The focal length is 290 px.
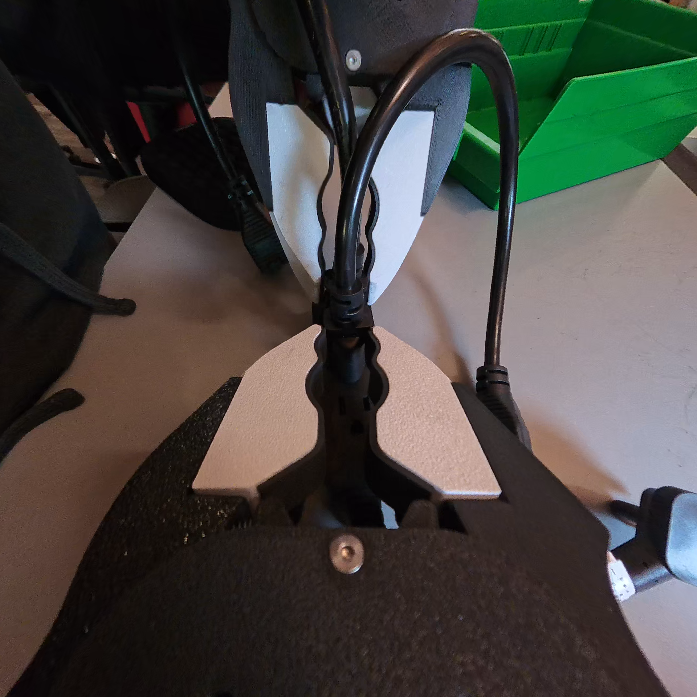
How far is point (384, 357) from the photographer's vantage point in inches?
4.13

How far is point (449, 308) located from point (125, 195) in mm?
413

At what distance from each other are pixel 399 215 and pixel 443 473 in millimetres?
120

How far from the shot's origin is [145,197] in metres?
0.36

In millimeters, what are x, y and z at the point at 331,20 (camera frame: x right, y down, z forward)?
(-6, -116, 103)

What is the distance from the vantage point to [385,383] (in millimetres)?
93

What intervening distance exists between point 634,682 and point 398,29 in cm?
17.4

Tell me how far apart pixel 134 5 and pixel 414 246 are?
26.4 cm

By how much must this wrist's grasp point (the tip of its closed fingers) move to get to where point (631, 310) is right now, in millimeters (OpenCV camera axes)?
(219, -21, 81)

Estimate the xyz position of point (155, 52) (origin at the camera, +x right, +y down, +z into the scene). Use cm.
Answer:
(-14.8, -22.6, 22.4)

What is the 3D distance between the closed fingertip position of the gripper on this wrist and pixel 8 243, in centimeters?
19.0

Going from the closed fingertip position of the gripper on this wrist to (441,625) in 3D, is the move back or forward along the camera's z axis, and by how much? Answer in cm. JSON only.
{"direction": "back", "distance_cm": 10.2}

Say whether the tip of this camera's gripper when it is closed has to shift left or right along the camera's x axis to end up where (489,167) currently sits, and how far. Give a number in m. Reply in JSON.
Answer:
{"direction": "right", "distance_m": 0.123}

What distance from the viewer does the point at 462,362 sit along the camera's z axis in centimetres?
19.7

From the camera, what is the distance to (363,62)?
0.359 ft

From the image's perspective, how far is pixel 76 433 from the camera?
0.544 feet

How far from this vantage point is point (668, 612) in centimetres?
13.2

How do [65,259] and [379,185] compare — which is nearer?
[379,185]

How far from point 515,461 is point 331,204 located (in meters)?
0.28

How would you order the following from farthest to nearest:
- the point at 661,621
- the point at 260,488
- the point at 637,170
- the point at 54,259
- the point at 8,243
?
the point at 637,170
the point at 54,259
the point at 8,243
the point at 661,621
the point at 260,488

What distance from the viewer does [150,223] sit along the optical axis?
0.26 m

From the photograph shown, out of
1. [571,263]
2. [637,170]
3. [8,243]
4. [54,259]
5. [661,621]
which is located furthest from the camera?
[637,170]

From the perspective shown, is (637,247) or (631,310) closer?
(631,310)

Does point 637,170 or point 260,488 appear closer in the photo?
point 260,488

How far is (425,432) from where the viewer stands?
0.08 metres

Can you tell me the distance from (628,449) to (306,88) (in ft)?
0.81

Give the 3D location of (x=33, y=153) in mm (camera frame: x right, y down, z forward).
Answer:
(-199, -123, 185)
